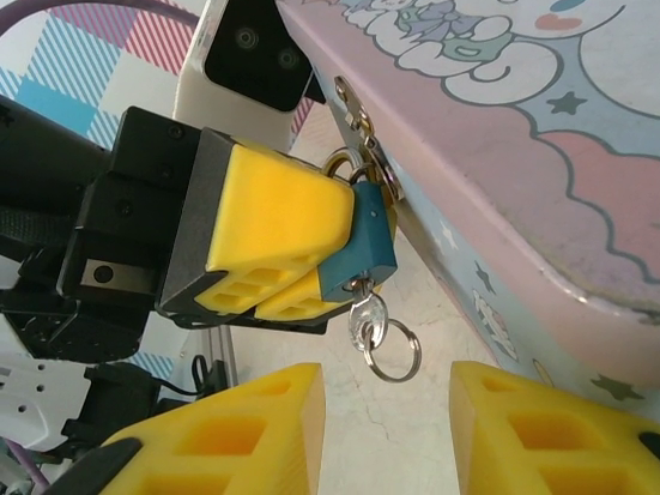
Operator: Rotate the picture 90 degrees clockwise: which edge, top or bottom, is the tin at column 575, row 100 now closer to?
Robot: bottom
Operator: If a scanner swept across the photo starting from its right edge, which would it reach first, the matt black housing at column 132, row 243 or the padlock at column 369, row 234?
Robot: the padlock
